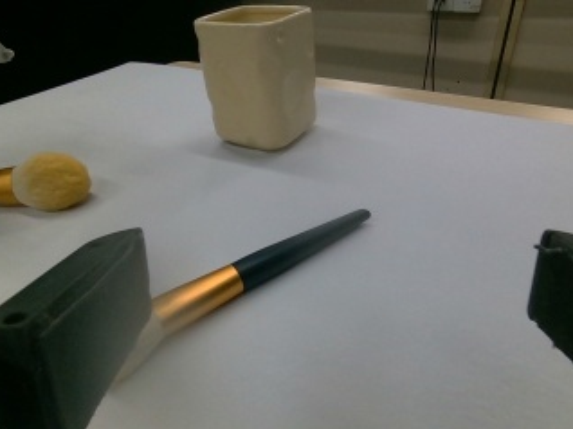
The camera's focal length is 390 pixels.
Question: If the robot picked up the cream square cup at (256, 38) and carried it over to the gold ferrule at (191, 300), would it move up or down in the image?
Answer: Down.

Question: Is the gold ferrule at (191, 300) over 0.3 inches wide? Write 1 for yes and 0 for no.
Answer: 1

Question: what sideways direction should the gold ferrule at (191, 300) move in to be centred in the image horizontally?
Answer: Right.

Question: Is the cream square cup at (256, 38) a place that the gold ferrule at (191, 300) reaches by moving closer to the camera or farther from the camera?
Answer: Farther.

